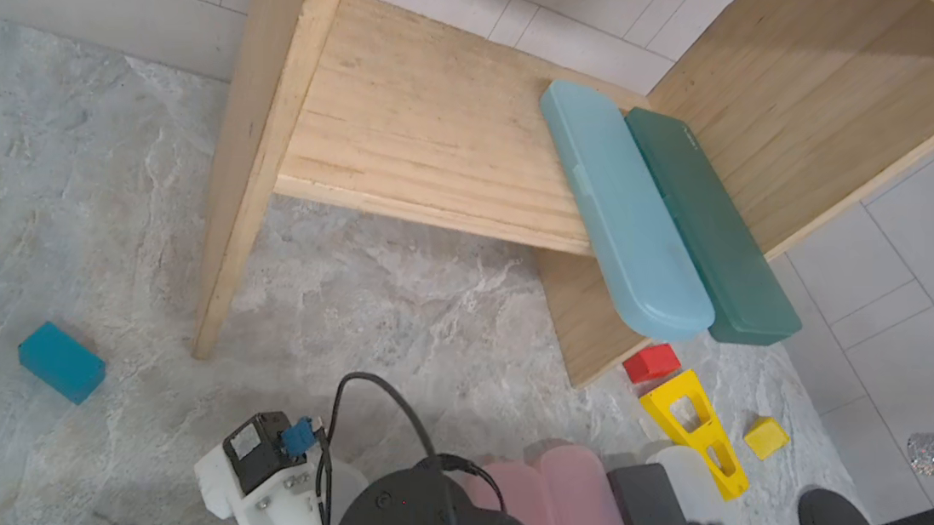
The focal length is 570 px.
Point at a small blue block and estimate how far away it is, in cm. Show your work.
Location: (71, 369)
Opposite edges: (28, 337), (96, 387)
Size in pixels = √((96 - 28)² + (387 - 337)²) = 84 px
Physical size ≈ 5.4 cm
Distance = focal length × physical size / size in pixels = 570 × 5.4 / 84 = 36.6 cm
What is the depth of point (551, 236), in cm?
37.8
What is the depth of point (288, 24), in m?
0.257
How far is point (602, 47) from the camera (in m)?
0.687
